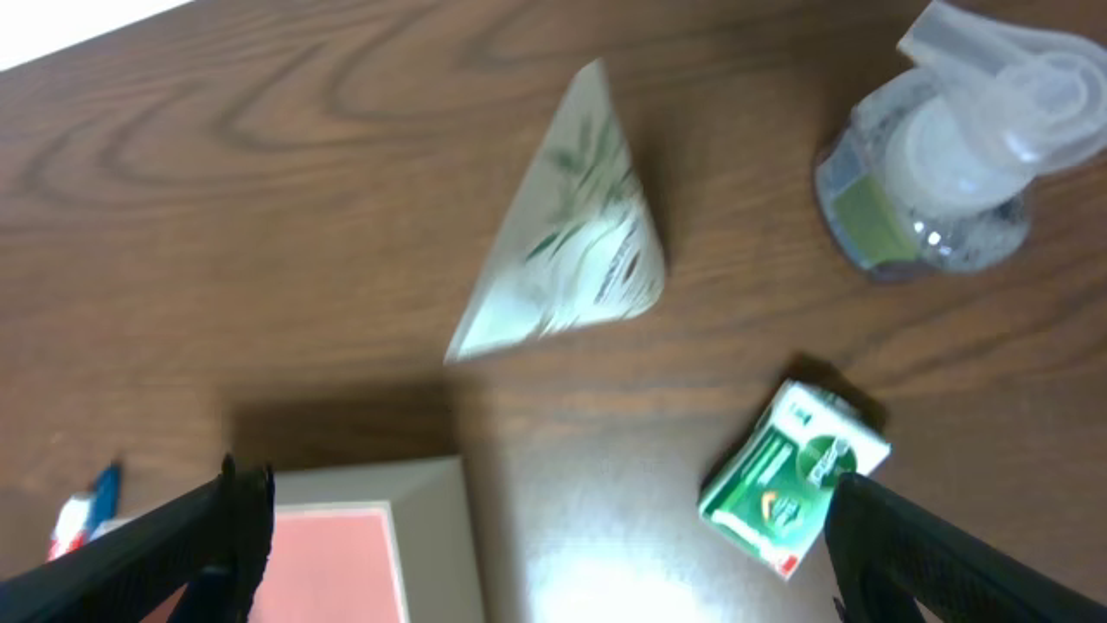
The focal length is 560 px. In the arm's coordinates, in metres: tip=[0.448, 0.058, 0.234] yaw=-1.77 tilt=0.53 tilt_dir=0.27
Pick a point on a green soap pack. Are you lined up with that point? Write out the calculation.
Green soap pack: at (770, 490)
Spot straight below the gripper: (657, 385)
Error right in the image ~ 0.059 m
Error up in the image ~ -0.049 m
Image right, in the arm's axes = (cos(yaw), sin(yaw)) = (cos(-1.77), sin(-1.77)) = (-0.198, -0.980)
Image up, in the arm's axes = (-sin(yaw), cos(yaw)) = (0.980, -0.198)
Move = error right * image right + error up * image up = 0.059 * (-0.198, -0.980) + (-0.049) * (0.980, -0.198) = (-0.060, -0.048) m
Target = tip + move = (0.448, 0.058) + (-0.060, -0.048) = (0.388, 0.010) m
Distance to move = sqrt((-0.060)**2 + (-0.048)**2) = 0.077 m
Lined up (within 0.02 m)? 0.077 >= 0.02, so no
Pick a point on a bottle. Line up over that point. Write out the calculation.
Bottle: at (986, 120)
Spot straight below the gripper: (657, 385)
Error right in the image ~ 0.101 m
Error up in the image ~ 0.089 m
Image right, in the arm's axes = (cos(yaw), sin(yaw)) = (cos(-1.77), sin(-1.77)) = (-0.198, -0.980)
Image up, in the arm's axes = (-sin(yaw), cos(yaw)) = (0.980, -0.198)
Move = error right * image right + error up * image up = 0.101 * (-0.198, -0.980) + 0.089 * (0.980, -0.198) = (0.067, -0.117) m
Target = tip + move = (0.448, 0.058) + (0.067, -0.117) = (0.515, -0.059) m
Distance to move = sqrt(0.067**2 + (-0.117)**2) = 0.135 m
Lined up to begin with (within 0.02 m)? 0.135 >= 0.02, so no
